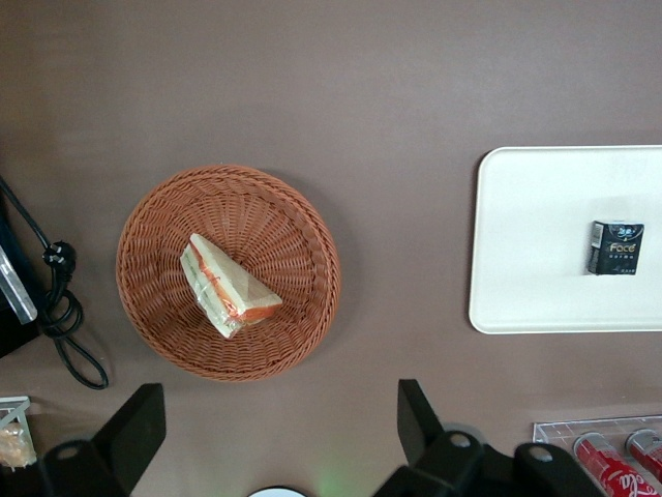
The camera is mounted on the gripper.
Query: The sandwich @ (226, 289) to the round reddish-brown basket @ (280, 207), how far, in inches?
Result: 5 in.
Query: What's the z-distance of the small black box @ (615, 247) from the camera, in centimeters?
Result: 53 cm.
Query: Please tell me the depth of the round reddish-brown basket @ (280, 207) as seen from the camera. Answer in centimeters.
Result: 53 cm.
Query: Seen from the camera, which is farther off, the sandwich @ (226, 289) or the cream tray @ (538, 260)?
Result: The cream tray.
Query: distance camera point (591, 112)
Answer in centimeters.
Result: 52 cm.
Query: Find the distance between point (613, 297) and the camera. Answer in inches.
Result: 23 in.
